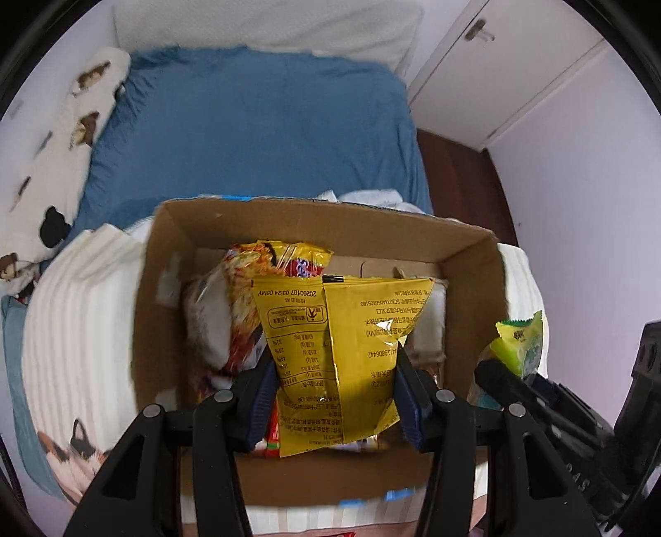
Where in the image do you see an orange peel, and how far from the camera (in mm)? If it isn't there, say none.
none
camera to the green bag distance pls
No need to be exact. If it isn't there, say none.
114 mm.
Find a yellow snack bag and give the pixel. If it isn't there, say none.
column 343, row 351
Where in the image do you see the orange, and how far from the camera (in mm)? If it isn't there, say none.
none
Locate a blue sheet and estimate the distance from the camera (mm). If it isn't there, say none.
column 256, row 132, 704 mm
